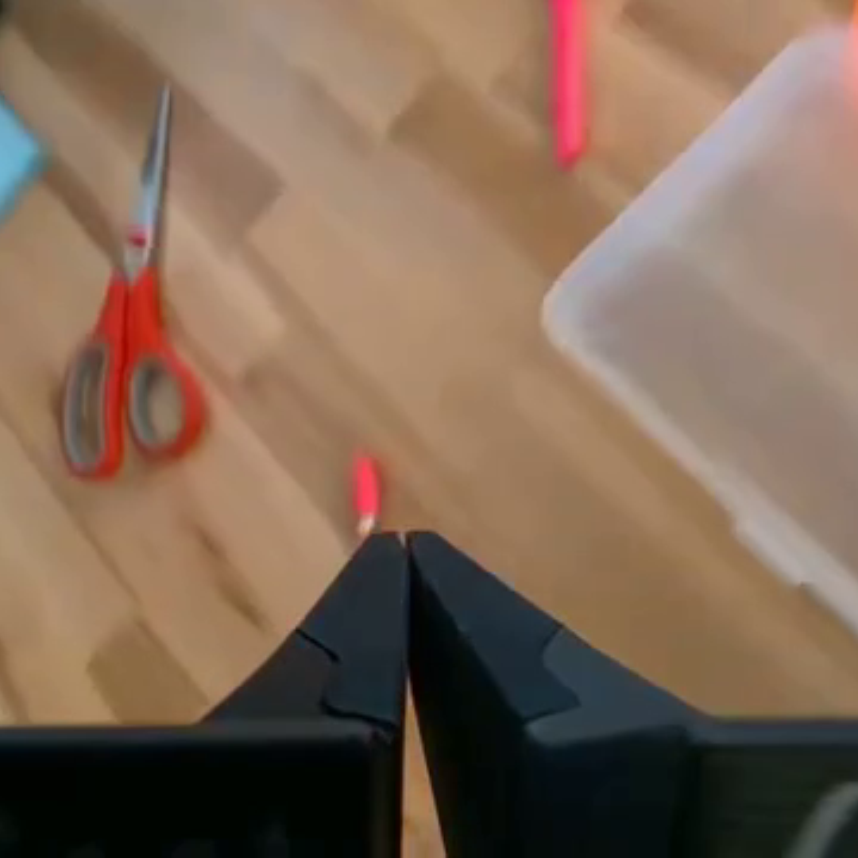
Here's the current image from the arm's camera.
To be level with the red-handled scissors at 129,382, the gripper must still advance 24.8 cm.
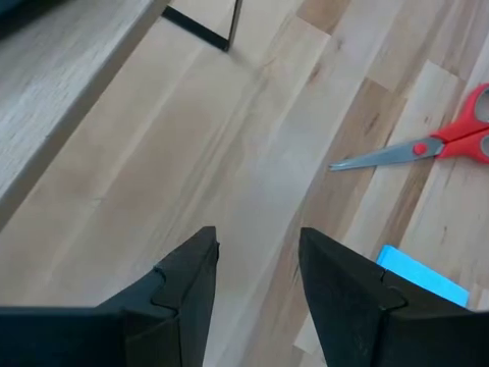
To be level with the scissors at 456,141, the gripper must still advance 18.5 cm.
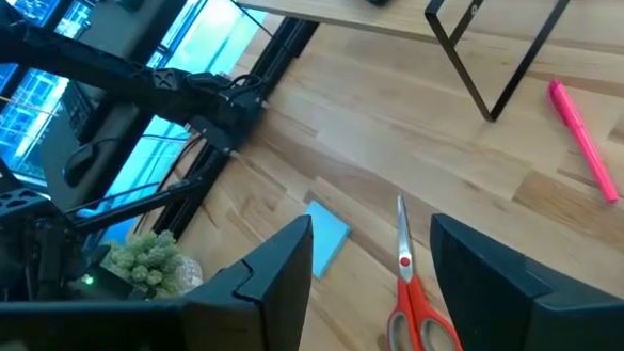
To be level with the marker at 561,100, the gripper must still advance 25.7 cm.
